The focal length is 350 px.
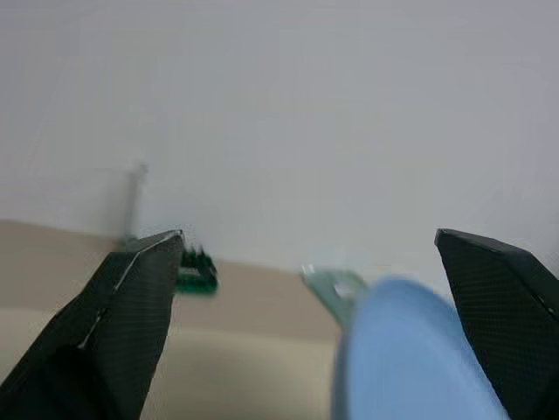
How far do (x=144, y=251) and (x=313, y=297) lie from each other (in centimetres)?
60.3

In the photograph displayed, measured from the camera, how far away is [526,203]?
0.83m

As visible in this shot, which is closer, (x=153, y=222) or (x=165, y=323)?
(x=165, y=323)

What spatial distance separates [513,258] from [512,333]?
1.5cm

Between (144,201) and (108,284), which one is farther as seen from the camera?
(144,201)

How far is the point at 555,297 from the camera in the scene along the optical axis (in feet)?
0.20

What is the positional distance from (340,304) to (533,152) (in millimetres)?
592

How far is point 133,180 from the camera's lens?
0.54 metres

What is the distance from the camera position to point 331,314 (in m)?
0.62

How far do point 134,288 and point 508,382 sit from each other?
0.257 ft

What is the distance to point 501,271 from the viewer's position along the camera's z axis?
0.07 meters

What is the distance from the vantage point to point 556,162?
81.3 cm

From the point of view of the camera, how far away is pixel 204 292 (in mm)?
534

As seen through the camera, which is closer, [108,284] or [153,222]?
[108,284]

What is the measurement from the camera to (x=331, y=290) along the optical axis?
0.67m

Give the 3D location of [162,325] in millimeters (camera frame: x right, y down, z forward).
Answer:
(-28, 27, 83)

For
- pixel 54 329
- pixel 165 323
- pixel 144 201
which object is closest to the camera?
pixel 54 329

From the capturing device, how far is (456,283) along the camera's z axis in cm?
9.0

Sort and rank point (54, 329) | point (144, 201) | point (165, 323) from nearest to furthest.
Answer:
point (54, 329), point (165, 323), point (144, 201)

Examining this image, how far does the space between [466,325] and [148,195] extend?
0.54m

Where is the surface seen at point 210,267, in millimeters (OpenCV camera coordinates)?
(-116, 92, 575)

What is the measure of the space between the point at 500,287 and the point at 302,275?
2.114 feet

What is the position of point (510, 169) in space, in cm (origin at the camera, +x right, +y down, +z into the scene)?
(53.7, -9.9, 79.1)
